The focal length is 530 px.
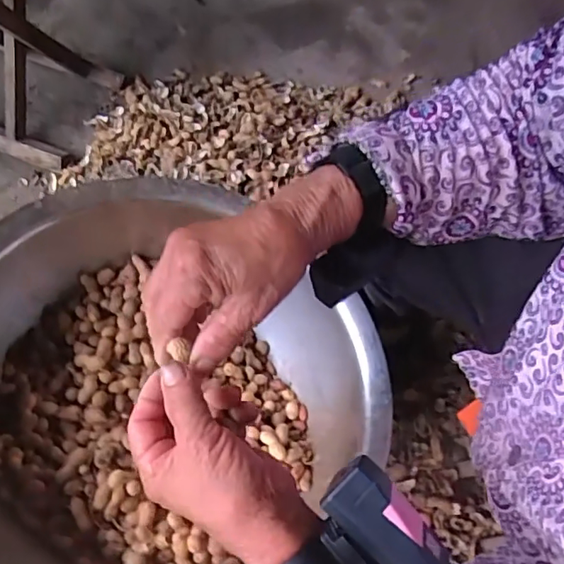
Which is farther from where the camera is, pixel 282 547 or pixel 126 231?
pixel 126 231

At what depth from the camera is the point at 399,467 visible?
2.212 ft

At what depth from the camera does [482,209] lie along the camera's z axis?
37.4 centimetres

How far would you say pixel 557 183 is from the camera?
0.374m

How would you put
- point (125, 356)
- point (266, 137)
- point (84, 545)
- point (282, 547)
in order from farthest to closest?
1. point (266, 137)
2. point (125, 356)
3. point (84, 545)
4. point (282, 547)

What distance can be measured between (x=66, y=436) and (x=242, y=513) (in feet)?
1.153

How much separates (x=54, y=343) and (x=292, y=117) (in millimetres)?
515

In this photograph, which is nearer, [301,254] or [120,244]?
[301,254]

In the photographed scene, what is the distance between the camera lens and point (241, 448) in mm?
281

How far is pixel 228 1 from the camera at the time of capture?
1.044 meters

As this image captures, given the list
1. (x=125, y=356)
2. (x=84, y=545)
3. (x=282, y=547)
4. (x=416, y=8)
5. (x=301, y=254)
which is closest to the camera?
(x=282, y=547)

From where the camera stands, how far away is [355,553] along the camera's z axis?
0.266m

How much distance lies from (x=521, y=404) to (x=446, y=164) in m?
0.169

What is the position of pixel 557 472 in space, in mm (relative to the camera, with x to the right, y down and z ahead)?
(160, 112, 320)

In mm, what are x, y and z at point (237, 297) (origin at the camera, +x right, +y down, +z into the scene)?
(-27, 10, 309)

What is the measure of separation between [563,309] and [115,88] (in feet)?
2.828

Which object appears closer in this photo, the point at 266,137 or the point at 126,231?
the point at 126,231

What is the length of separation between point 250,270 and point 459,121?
164 mm

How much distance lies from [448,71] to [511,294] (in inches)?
27.50

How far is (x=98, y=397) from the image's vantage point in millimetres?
576

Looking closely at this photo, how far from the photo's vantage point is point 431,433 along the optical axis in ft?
2.312

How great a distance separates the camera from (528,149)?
357 mm

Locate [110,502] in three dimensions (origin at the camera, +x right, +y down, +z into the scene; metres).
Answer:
(-0.173, 0.221, 0.504)
